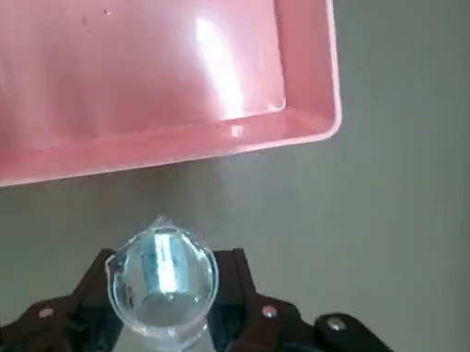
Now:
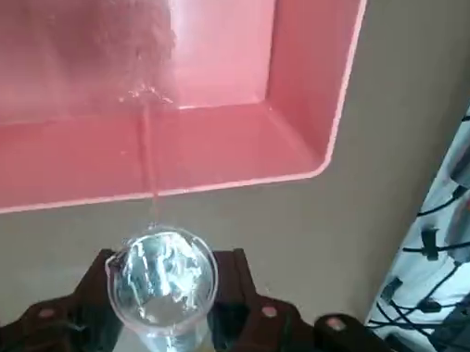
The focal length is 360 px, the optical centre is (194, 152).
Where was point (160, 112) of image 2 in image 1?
[186, 126]
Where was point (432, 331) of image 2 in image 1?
out of view
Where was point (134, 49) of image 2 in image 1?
[158, 67]
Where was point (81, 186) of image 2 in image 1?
[99, 162]
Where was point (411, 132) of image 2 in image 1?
[466, 136]
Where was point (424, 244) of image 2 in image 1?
out of view
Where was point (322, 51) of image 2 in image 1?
[311, 16]
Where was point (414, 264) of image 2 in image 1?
out of view
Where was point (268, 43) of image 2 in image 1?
[278, 50]
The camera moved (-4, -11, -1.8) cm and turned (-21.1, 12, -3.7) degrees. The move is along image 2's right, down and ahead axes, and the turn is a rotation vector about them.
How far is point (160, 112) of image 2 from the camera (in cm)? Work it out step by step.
Match in image 1: (186, 126)
Lens distortion: small
Corrected for the turn = (186, 126) rotated by (21.1, -12, 3.7) degrees = (110, -24)
Shift in y = -24 − 112 = -136 px
Pixels from centre = -24 − 152 = -176 px
Depth = (focal length × move down − pixels from centre × move ahead) ÷ shift = (360 × (-11) − (-176) × (-1.8)) ÷ (-136) = (-3960 − 316.8) ÷ (-136) = -4276.8 ÷ (-136) = 31.4 cm
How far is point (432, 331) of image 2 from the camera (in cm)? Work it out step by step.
Match in image 1: out of view, so can't triangulate
Depth ≈ 64.0 cm
